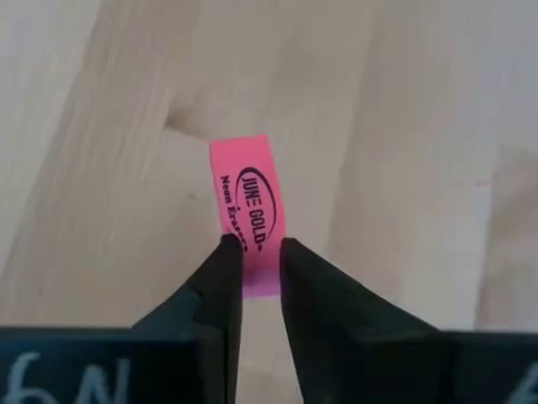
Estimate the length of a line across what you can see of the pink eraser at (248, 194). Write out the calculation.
Actual size ~ 4.8 cm
Edge pixels: (239, 138), (265, 297)
Apparent size = sqrt((265 - 239)**2 + (297 - 138)**2) = 161 px
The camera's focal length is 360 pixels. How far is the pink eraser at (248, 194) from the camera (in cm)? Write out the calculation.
Depth = focal length * actual size / apparent size = 360 * 4.8 / 161 = 10.7 cm
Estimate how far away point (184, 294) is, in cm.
7.3
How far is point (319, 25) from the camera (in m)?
0.198
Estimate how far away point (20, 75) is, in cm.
16.3
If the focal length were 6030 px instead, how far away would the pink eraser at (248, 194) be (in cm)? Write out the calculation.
Depth = focal length * actual size / apparent size = 6030 * 4.8 / 161 = 179.8 cm
